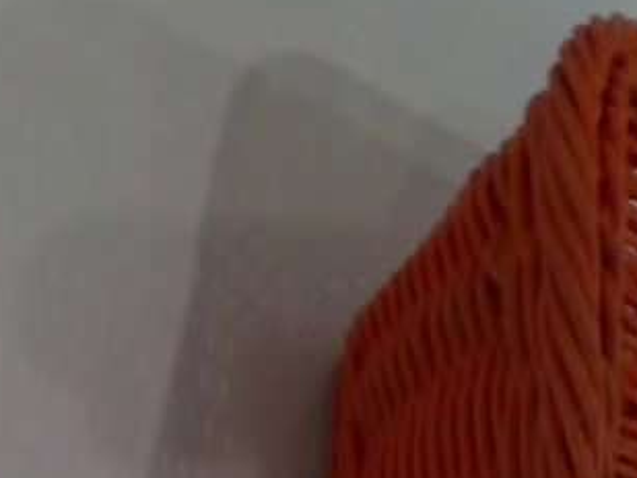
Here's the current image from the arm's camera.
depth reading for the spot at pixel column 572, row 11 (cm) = 42.5
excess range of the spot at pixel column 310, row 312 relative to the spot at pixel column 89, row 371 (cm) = 4.3
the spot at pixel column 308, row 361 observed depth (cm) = 28.8
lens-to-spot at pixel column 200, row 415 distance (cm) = 26.4
